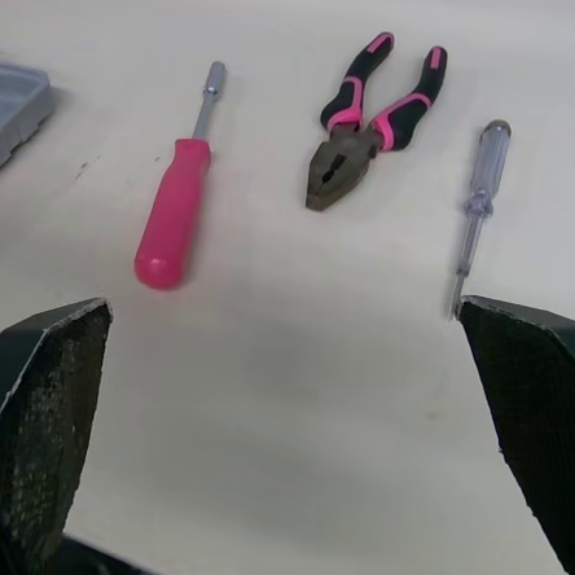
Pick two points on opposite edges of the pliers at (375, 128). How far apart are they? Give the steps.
Real span ≈ 4.7 cm
Edge pixels: (331, 101), (405, 146)
Apparent span = sqrt((405 - 331)^2 + (146 - 101)^2) = 87 px
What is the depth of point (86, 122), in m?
0.284
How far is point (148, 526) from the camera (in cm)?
16.4
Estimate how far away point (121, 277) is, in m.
0.225
